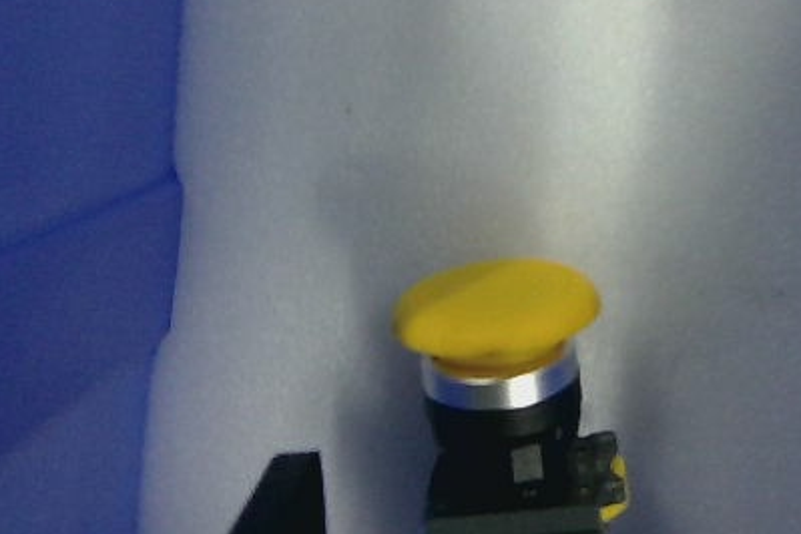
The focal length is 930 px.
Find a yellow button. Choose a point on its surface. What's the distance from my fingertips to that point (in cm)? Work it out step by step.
Where the fingertips would meet: pixel (602, 470), depth ≈ 16.0 cm
Yellow button: pixel (486, 316), depth ≈ 17.1 cm
Ahead = object depth - fingertip depth = 17.1 - 16.0 = 1.1 cm
Right of the fingertips ≈ -2.0 cm
Down from the fingertips ≈ -2.4 cm
Total distance = sqrt(ahead^2 + right^2 + down^2) = sqrt(1.1^2 + (-2.0)^2 + (-2.4)^2) = 3.3 cm
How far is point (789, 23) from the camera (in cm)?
19.0
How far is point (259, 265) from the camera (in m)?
0.194
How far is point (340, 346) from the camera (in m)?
0.197
